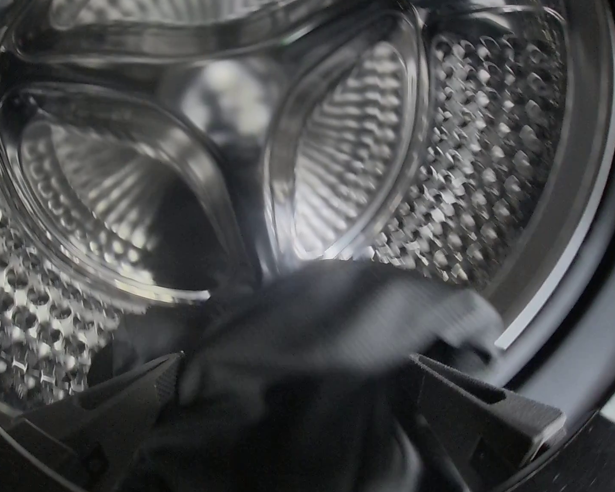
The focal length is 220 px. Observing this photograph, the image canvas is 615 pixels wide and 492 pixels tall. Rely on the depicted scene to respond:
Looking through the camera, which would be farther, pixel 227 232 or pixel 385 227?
pixel 385 227

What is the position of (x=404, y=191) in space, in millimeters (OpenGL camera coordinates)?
(138, 76, -300)

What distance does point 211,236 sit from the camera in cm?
22.8

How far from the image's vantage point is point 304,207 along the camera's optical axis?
265 mm

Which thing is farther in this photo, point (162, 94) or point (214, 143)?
point (214, 143)

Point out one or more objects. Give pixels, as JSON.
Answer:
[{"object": "drum", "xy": [217, 128]}]

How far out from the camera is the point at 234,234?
0.232 meters

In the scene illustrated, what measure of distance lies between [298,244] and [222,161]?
14.2 centimetres

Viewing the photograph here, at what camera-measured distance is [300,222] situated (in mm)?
271

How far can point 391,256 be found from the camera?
0.967 ft

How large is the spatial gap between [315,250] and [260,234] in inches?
3.73

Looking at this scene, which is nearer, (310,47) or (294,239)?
(310,47)

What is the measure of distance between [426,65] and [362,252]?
26.9 centimetres

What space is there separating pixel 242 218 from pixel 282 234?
5.3 centimetres

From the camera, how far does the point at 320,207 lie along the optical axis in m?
0.281

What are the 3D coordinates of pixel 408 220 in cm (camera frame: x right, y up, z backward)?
(13.5, 3.4, -28.5)

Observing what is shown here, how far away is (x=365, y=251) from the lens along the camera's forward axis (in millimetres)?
327

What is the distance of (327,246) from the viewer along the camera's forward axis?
1.058 ft
